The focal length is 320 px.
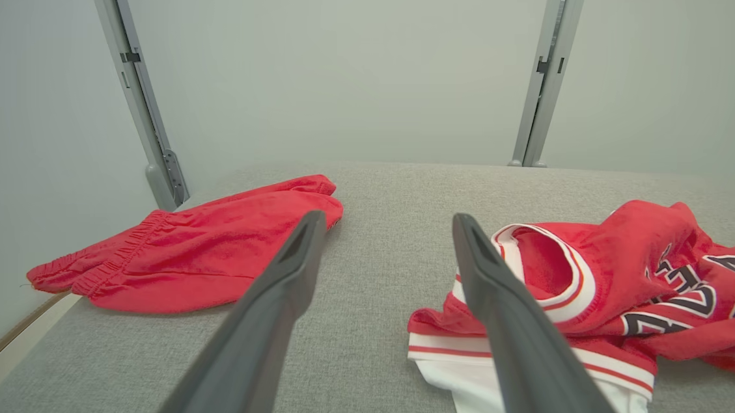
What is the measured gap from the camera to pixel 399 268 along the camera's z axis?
28.7cm

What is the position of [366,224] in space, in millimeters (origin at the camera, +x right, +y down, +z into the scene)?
(-1, 20, 347)

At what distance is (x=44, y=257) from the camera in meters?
0.547

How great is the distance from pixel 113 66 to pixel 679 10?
1.251 metres

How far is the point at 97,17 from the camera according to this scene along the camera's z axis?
0.629 meters

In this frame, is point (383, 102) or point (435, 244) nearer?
point (435, 244)

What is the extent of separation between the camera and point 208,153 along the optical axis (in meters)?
0.916

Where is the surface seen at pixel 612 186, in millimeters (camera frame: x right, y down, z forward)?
(341, -28, 424)

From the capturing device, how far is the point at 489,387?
0.189 m

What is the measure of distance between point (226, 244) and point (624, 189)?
19.61 inches

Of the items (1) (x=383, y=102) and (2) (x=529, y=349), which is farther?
(1) (x=383, y=102)

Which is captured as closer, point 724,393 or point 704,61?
point 724,393

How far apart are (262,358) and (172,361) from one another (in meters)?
0.213

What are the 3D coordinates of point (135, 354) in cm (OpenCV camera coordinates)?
(-16.8, 10.8, 22.8)

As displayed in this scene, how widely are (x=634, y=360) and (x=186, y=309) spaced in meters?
0.320

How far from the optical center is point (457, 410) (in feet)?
0.618

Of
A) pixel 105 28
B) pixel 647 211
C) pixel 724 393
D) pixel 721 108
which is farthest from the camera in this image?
pixel 721 108

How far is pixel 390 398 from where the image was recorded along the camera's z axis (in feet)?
0.655

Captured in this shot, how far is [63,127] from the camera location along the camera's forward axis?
1.885 ft

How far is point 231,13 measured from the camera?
2.410 ft

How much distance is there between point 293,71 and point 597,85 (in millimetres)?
741

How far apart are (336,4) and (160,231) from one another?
64.0cm

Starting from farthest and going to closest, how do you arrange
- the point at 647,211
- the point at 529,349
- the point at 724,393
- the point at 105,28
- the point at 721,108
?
the point at 721,108 > the point at 105,28 > the point at 647,211 > the point at 724,393 > the point at 529,349
